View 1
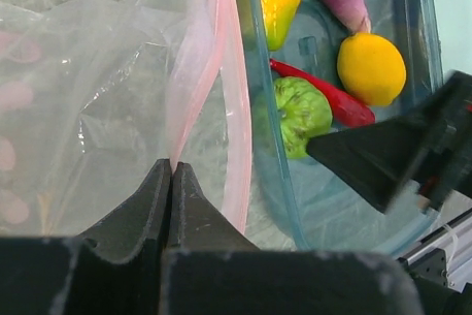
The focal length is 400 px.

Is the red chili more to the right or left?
right
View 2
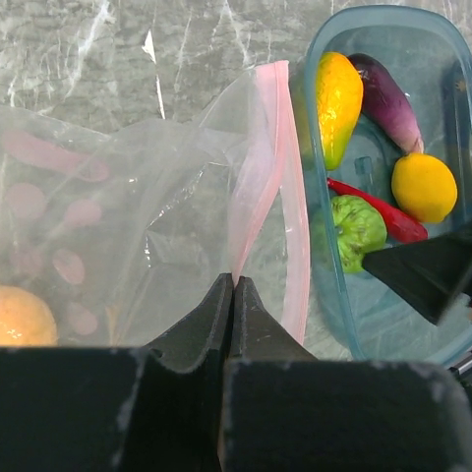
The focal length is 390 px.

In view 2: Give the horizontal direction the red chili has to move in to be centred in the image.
left
